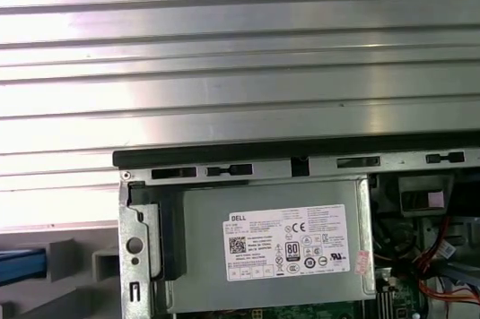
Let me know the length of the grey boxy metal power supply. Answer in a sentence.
Judging from the image, the grey boxy metal power supply is about 0.114 m long.

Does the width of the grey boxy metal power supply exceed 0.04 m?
Yep

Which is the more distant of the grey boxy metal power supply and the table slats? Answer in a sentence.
Of the grey boxy metal power supply and the table slats, the more distant from the viewpoint is the table slats.

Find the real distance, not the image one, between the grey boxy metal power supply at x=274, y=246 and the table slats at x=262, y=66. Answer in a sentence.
The grey boxy metal power supply and the table slats are 0.240 m apart.

